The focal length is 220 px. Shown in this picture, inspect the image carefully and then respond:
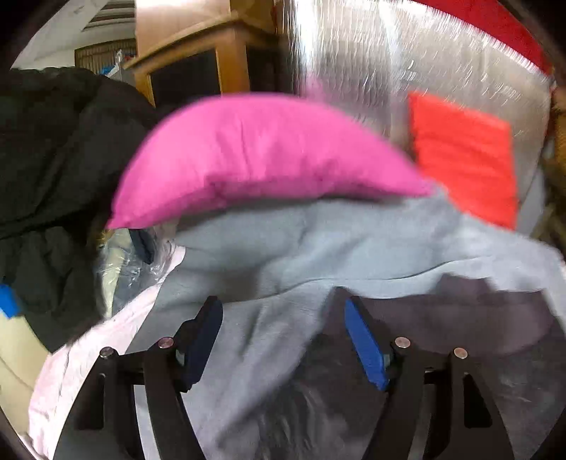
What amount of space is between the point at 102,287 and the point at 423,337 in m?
0.450

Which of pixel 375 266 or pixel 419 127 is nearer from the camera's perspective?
pixel 375 266

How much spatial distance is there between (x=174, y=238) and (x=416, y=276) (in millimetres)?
367

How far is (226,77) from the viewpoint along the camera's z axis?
1.385ft

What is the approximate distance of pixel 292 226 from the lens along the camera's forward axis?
0.296m

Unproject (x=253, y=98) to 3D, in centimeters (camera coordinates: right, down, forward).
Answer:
(-4.2, -18.6, 23.0)

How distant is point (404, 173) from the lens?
240 millimetres

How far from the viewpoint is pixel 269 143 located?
0.204 metres

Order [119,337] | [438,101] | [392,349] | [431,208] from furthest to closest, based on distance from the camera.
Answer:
[438,101] > [431,208] > [119,337] > [392,349]

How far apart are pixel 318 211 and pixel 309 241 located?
0.044 metres

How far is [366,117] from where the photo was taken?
564 mm

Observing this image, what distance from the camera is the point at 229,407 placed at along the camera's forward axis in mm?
165

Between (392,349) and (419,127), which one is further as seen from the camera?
(419,127)

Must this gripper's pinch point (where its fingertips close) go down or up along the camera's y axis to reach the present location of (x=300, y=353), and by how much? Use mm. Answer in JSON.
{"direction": "down", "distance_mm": 80}

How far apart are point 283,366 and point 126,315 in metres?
0.245

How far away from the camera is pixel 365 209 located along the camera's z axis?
0.296m

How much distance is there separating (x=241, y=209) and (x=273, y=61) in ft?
1.834

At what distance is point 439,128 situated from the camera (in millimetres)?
437

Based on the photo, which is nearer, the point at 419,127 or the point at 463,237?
the point at 463,237

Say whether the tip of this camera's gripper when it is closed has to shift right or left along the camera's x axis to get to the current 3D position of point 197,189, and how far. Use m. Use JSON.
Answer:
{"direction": "left", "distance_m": 0.085}

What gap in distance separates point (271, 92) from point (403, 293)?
26.35 inches

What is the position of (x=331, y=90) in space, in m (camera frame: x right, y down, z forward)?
(0.137, -0.467, 0.530)

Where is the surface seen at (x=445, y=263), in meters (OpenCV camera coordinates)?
(0.248, 0.030, 0.272)

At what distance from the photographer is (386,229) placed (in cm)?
28.7

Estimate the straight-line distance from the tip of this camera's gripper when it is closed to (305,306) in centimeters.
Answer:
13.6

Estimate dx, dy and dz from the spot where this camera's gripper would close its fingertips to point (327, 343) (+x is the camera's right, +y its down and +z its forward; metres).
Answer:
(0.043, 0.068, 0.077)

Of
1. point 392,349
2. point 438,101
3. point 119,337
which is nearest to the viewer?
point 392,349
